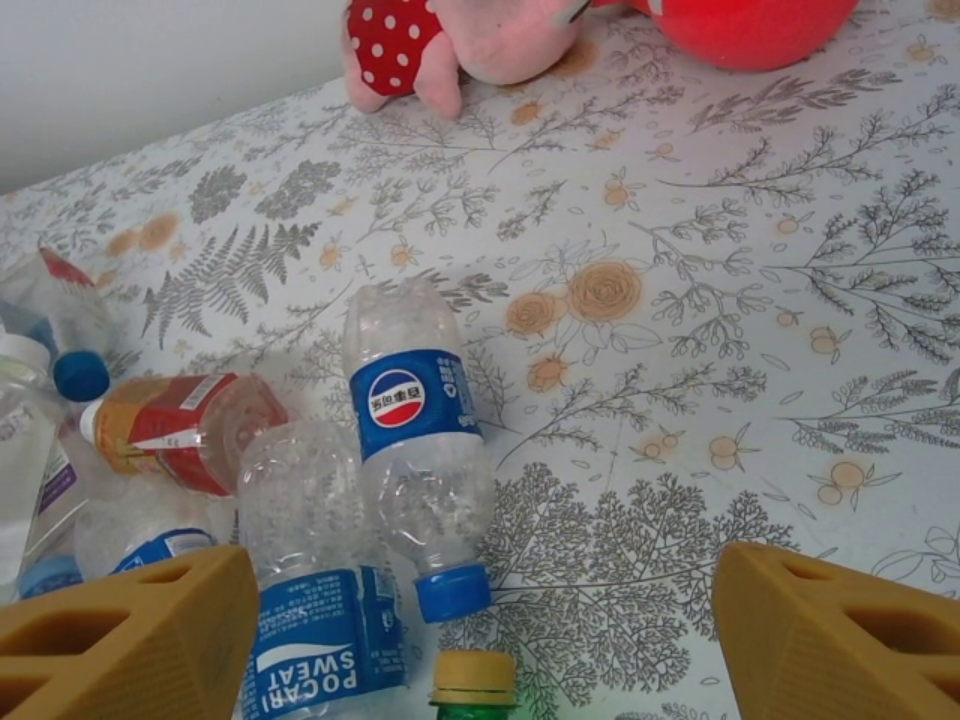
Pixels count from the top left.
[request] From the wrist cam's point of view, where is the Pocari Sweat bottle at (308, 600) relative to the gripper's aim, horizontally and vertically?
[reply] 6.7cm to the left and 11.1cm down
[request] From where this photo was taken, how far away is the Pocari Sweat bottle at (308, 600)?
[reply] ~22.5cm
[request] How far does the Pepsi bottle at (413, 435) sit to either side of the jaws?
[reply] 3.0cm to the left
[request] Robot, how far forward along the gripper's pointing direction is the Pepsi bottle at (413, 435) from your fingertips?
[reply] ~14.2cm
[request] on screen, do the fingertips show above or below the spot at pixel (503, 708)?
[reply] above
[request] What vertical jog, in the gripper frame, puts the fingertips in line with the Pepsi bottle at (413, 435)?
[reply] 6.8cm down
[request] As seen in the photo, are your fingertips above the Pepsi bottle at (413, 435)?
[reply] no
